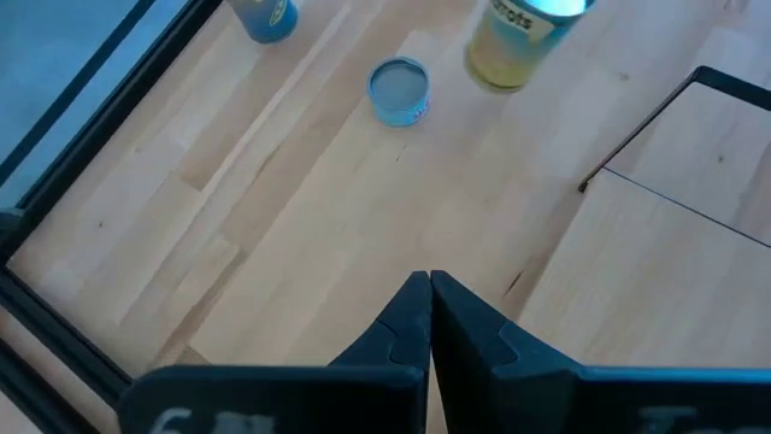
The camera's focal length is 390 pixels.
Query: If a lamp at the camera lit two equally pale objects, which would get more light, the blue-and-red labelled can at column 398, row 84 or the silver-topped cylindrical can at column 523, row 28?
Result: The silver-topped cylindrical can.
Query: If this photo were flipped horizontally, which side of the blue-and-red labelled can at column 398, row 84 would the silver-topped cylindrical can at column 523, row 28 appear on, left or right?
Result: Left.
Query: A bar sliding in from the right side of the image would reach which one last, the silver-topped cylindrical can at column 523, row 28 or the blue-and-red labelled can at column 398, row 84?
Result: The blue-and-red labelled can.
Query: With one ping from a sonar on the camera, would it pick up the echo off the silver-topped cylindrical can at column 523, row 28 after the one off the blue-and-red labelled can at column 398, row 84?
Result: No.
